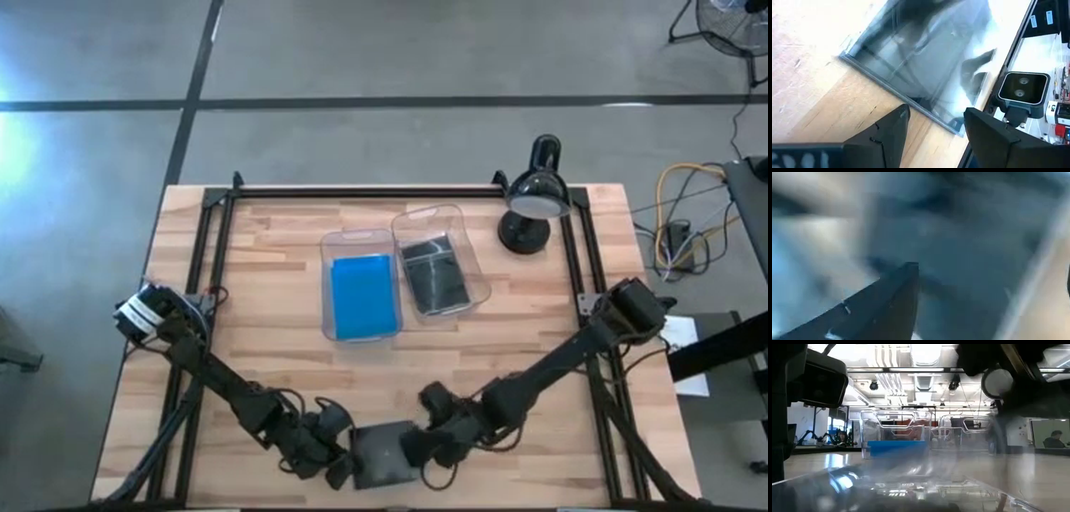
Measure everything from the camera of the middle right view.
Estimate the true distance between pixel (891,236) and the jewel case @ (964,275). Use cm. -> Estimated: 6.3 cm.
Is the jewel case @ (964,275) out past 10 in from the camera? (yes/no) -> no
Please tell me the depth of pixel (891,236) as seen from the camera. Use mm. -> About 218 mm from the camera.
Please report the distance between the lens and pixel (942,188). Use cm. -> The camera is 18.1 cm from pixel (942,188).
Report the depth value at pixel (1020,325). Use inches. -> About 6.4 in.
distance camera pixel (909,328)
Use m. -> I'd estimate 0.098 m.
